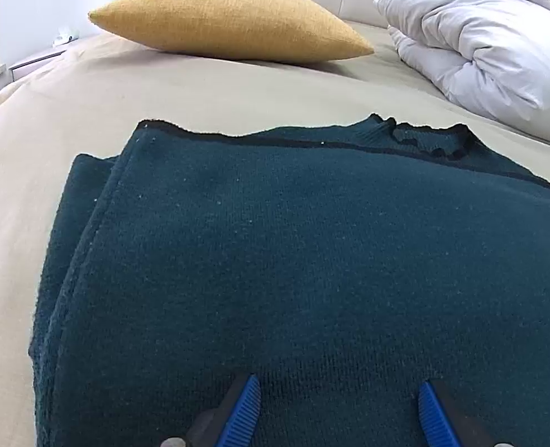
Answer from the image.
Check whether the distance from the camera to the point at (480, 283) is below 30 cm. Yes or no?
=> yes
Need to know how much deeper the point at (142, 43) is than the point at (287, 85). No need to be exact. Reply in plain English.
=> I'd say 10 cm.
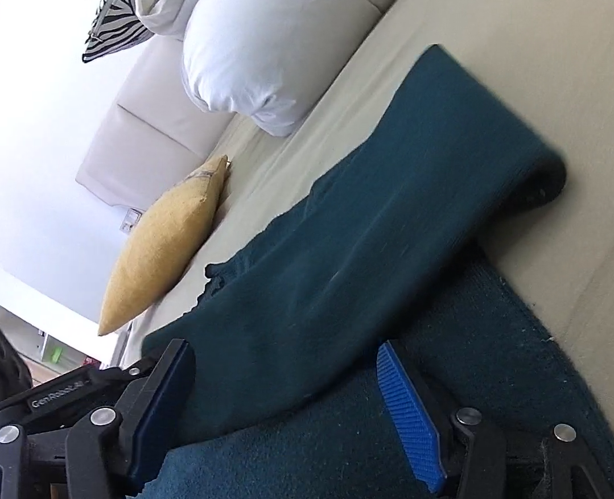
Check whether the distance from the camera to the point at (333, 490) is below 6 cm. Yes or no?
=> no
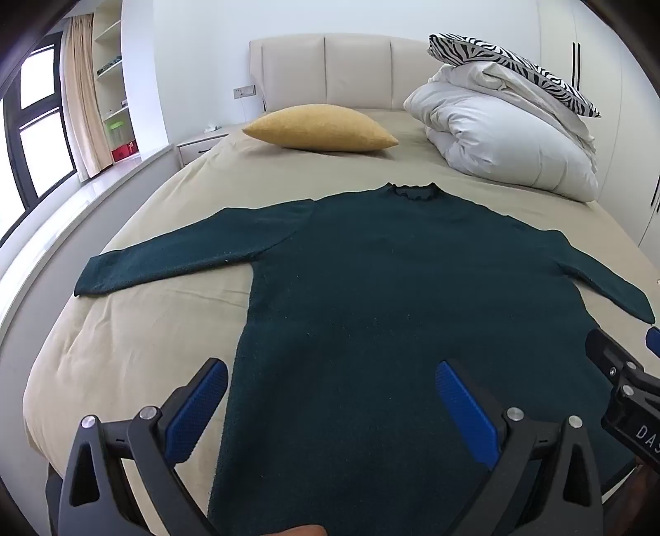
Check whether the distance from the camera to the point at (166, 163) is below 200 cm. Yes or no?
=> yes
